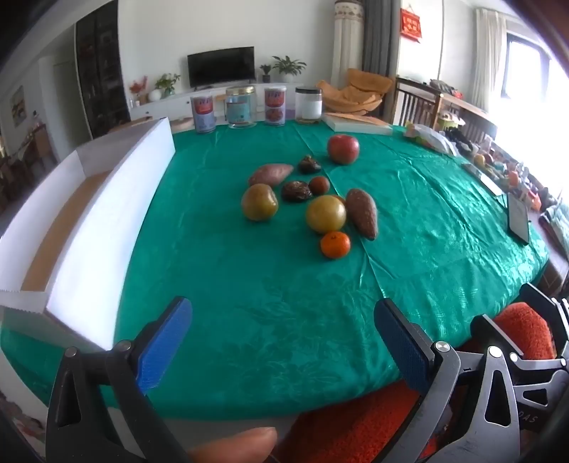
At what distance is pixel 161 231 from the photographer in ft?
0.924

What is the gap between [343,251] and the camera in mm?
240

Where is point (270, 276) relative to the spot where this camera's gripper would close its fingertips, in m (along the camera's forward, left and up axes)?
(0.104, 0.012, -0.009)

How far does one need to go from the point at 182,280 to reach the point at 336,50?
311.5 centimetres

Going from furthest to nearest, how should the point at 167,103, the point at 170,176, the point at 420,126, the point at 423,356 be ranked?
the point at 167,103, the point at 420,126, the point at 170,176, the point at 423,356

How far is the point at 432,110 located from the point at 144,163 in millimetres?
2319

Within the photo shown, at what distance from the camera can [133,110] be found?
211.0 centimetres

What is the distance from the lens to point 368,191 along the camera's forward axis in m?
0.353

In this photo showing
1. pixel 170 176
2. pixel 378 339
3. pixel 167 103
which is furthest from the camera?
pixel 167 103

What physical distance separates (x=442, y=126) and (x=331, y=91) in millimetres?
1173

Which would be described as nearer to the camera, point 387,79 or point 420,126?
point 420,126

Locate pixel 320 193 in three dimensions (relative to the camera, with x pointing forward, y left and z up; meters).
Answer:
(0.329, -0.059, 0.066)

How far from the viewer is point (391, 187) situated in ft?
1.203

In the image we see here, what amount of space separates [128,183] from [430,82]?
2.886 metres

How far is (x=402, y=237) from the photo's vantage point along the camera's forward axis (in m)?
0.276

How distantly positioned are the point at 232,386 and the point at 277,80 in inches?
121.83

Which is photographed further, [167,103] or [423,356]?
[167,103]

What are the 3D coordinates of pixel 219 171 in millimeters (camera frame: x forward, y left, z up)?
(395, 119, 122)

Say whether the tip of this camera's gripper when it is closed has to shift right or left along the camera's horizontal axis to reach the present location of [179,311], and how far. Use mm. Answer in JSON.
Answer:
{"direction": "left", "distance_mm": 50}

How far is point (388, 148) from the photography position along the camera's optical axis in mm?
506

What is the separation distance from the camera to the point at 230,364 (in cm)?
16.7

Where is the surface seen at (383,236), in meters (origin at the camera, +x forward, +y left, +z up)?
(0.276, -0.137, 0.000)

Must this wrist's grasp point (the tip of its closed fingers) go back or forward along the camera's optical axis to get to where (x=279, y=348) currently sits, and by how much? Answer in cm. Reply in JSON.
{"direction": "forward", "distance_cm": 4.9}

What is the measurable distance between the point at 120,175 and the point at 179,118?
285.8cm

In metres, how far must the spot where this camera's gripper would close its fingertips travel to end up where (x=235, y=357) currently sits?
0.093

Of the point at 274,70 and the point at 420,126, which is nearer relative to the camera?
the point at 420,126

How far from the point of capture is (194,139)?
533 millimetres
